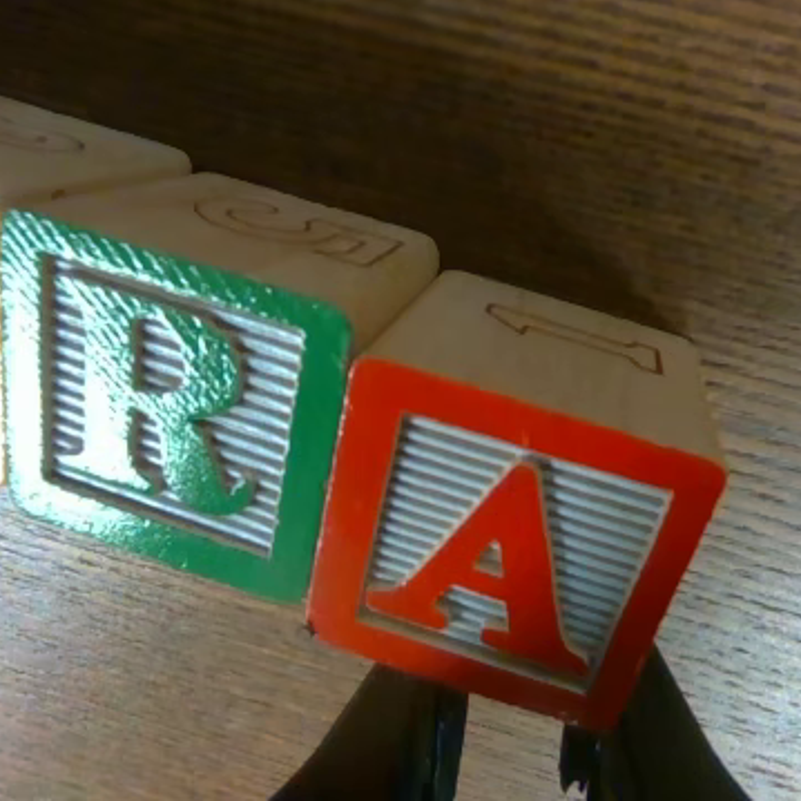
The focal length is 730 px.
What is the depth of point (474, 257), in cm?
8.1
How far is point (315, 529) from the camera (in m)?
0.062
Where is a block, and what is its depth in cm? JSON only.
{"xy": [527, 485], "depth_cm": 5.6}
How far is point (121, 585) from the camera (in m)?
0.111
